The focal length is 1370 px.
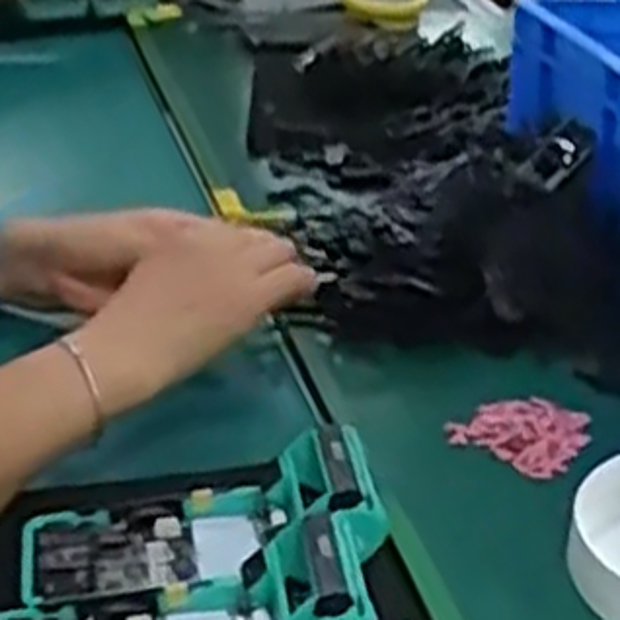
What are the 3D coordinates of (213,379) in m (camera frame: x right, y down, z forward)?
(-0.056, 0.041, 0.812)

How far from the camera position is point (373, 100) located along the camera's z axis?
46.18 inches

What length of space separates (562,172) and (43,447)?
0.400 metres

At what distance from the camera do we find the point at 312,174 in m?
1.089

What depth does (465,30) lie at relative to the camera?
1.227m

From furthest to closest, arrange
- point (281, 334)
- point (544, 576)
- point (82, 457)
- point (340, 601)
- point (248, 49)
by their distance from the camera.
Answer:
point (248, 49) > point (281, 334) > point (82, 457) > point (544, 576) > point (340, 601)

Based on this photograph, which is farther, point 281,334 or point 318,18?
point 318,18

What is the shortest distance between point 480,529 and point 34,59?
79.1 centimetres

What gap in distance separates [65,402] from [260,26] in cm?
70.3

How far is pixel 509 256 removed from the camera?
2.982ft

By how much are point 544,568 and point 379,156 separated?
1.637 feet

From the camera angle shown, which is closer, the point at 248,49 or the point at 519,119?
the point at 519,119

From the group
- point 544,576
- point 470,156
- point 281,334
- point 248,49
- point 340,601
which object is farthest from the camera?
point 248,49

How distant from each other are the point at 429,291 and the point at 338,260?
0.076 meters

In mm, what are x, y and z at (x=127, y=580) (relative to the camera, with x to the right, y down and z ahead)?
(-86, 128, 649)

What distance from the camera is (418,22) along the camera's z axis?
55.32 inches

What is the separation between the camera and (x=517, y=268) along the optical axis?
906mm

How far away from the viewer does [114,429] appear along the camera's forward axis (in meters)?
0.755

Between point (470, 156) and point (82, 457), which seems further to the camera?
point (470, 156)

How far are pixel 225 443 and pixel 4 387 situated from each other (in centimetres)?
14.8

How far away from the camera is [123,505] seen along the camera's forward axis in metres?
0.696

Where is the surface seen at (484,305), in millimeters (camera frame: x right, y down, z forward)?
(112, -3, 875)

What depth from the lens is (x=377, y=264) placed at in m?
0.912
